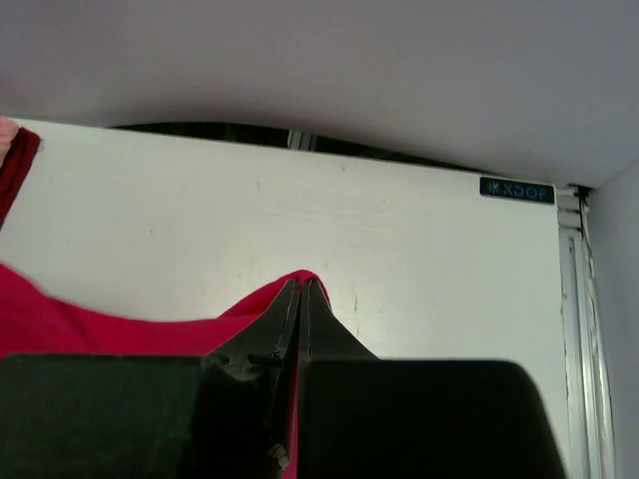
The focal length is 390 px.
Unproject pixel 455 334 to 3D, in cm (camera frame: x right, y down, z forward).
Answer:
(18.1, 11.9, 51.8)

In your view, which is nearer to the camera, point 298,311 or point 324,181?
point 298,311

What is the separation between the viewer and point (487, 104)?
47.9 cm

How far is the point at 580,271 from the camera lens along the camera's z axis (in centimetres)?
56.3

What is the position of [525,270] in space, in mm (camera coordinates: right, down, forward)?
(289, 36, 546)

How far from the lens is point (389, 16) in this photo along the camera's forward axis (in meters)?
0.40

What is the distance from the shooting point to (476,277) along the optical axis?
54.4 centimetres

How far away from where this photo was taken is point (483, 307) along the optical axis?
0.53 m

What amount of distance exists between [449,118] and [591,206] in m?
0.28

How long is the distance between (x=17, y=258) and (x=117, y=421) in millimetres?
694

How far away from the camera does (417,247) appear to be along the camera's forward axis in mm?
561

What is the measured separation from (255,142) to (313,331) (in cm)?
59.5

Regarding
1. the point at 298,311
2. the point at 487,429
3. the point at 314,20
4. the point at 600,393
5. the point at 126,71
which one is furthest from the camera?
the point at 126,71

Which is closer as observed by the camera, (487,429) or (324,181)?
(487,429)

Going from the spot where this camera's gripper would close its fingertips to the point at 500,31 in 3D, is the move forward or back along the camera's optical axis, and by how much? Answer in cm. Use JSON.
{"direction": "forward", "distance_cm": 23.5}

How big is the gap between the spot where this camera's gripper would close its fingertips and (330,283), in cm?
39.9

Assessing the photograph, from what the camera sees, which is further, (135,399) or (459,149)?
(459,149)

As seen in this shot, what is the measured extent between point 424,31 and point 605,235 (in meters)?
0.40

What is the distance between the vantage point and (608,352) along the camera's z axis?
52.4cm

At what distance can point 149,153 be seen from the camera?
24.75 inches

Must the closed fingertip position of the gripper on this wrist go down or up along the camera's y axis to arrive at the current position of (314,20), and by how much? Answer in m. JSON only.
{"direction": "up", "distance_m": 0.261}

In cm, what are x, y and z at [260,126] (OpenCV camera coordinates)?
(-9.9, -19.7, 64.4)

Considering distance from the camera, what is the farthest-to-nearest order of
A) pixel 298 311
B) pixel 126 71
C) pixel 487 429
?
pixel 126 71 > pixel 298 311 > pixel 487 429

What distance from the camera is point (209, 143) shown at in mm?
632

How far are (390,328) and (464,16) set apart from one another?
36.8 centimetres

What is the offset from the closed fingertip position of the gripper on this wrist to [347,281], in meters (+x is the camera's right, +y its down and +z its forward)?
(0.045, 0.034, 0.397)

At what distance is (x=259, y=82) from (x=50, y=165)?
378 millimetres
